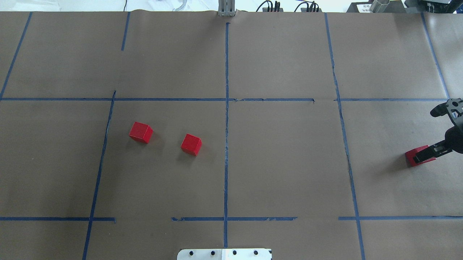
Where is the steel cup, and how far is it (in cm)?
(377, 6), 107.5 cm
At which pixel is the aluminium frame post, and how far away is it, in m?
(226, 8), 0.993 m
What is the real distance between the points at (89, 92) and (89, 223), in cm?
44.9
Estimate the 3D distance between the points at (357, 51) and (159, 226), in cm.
94.4
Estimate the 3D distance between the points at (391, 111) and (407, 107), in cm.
6.0
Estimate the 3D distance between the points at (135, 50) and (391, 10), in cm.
107.6
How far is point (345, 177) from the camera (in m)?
0.800
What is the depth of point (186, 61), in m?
0.953
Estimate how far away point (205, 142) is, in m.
0.844
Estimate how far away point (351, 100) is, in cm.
89.8
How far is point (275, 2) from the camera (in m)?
1.118
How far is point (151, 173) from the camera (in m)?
0.800
